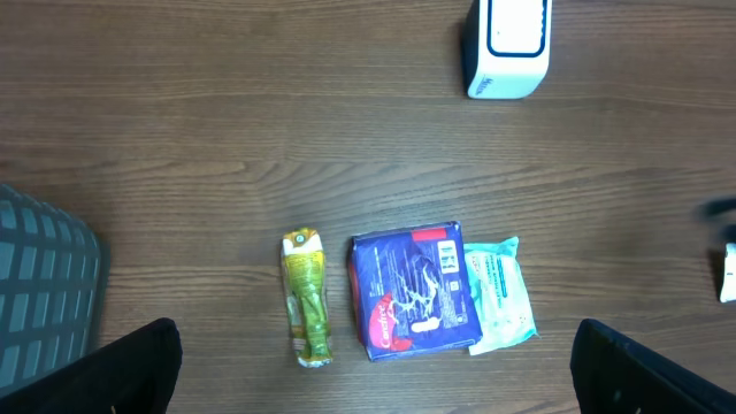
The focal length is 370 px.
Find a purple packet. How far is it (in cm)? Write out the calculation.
Position in the image: (412, 300)
Opposite edges: (403, 229), (423, 351)
Span in pixels = sqrt((423 - 403)^2 + (351 - 229)^2) = 124 px
Actual span: about 12.5 cm
Distance from the camera = focal length * actual span / span in pixels = 370 * 12.5 / 124 = 37.3 cm
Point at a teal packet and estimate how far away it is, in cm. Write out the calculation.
Position in the image: (499, 293)
Opposite edges: (489, 244), (504, 346)
Span in pixels = sqrt((504 - 489)^2 + (346 - 244)^2) = 103 px
Actual span: about 11.4 cm
Distance from the camera = focal length * actual span / span in pixels = 370 * 11.4 / 103 = 41.0 cm
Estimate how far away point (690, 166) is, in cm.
50.7
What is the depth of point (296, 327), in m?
0.391
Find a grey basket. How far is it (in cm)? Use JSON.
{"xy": [54, 258], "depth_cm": 31.2}
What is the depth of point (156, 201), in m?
0.428
